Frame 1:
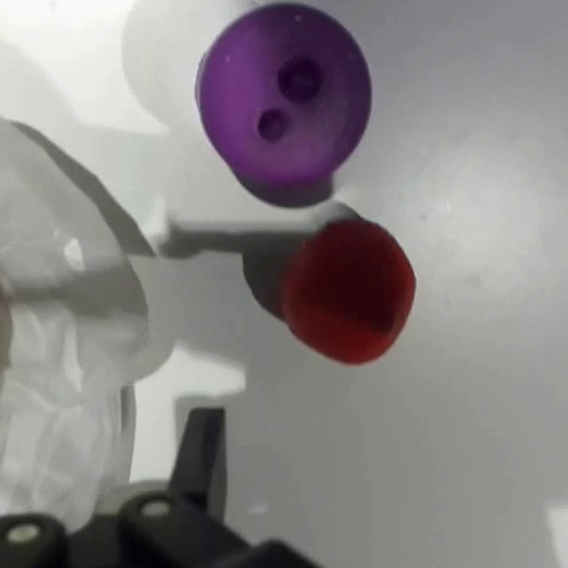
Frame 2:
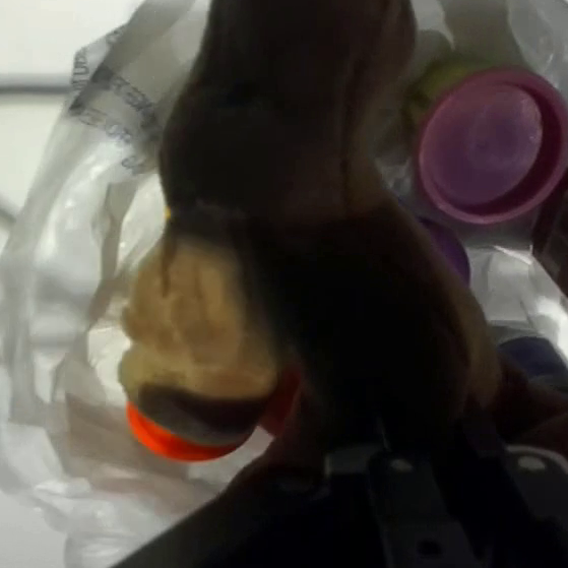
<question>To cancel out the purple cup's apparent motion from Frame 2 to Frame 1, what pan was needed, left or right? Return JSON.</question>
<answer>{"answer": "left"}</answer>
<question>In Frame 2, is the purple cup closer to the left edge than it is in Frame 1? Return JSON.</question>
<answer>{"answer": "no"}</answer>
